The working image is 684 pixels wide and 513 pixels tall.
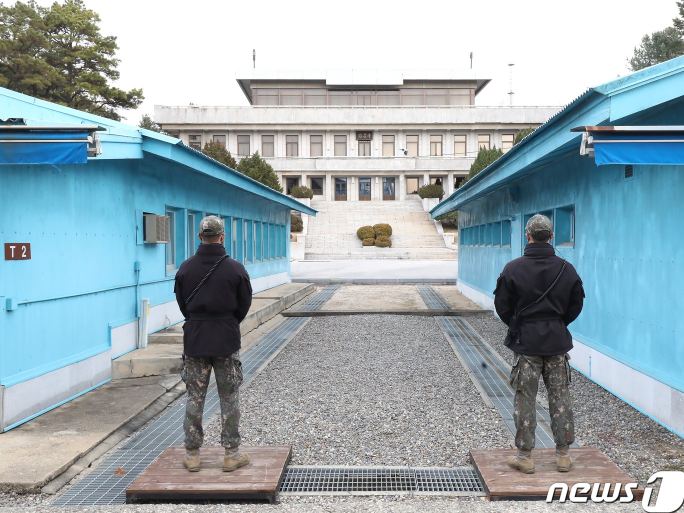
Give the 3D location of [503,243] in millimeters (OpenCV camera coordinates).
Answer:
(3846, -304, 13360)

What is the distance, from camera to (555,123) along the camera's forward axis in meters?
6.75

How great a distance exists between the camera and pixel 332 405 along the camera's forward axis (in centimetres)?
652

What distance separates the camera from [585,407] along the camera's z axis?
6.27m

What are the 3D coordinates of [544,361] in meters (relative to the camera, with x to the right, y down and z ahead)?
(1.50, 0.77, 4.15)

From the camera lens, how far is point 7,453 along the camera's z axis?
15.5 feet

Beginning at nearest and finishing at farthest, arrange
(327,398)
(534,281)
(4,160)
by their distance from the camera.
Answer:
(534,281), (4,160), (327,398)

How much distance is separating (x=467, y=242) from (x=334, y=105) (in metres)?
41.9

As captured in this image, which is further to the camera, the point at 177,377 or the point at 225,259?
the point at 177,377

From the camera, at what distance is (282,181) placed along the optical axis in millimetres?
57177

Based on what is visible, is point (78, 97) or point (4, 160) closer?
point (4, 160)

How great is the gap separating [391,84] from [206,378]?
60080mm

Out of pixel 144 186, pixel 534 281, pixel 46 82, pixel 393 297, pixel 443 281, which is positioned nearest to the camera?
pixel 534 281

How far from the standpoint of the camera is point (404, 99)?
203 ft

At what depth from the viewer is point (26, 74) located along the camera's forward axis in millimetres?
36125

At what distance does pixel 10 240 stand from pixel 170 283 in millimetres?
4545

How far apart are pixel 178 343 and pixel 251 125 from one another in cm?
4968

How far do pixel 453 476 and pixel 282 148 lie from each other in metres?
54.2

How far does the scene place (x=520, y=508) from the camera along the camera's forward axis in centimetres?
377

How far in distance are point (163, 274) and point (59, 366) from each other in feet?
11.7

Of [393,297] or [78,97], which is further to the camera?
[78,97]

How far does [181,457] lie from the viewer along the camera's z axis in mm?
4593

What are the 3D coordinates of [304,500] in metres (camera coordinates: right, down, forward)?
(-0.27, 1.76, 4.03)
